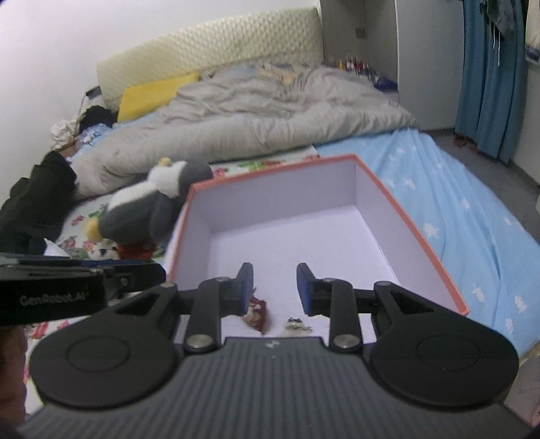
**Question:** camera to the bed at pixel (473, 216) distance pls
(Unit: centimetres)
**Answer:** 39.5cm.

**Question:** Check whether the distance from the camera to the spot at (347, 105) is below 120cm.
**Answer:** Yes.

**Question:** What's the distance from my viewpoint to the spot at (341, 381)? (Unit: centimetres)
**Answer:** 4.6cm.

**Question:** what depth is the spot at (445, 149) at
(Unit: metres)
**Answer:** 1.663m.

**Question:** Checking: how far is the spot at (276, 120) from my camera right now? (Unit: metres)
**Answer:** 0.736m.

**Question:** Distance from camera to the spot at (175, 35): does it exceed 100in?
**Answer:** No.

